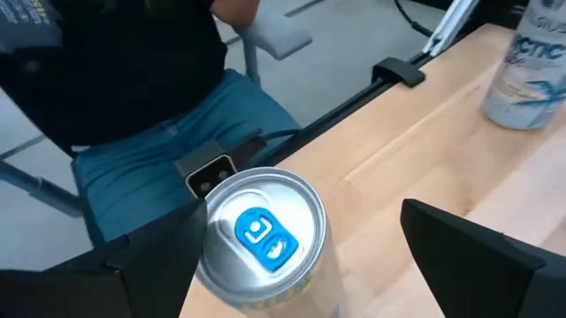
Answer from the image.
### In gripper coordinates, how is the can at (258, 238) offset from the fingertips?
The TCP reaches the can at (258, 238) after a tool-frame translation of 18 millimetres to the left, 4 millimetres down and 12 millimetres back.

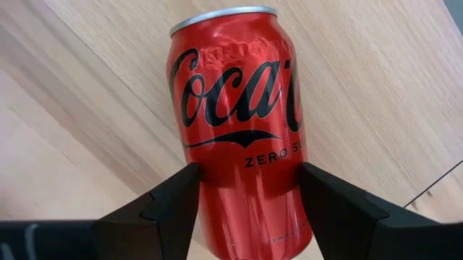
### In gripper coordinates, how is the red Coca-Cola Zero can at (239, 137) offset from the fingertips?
The TCP reaches the red Coca-Cola Zero can at (239, 137) after a tool-frame translation of 7 millimetres to the left, 18 millimetres up and 3 millimetres back.

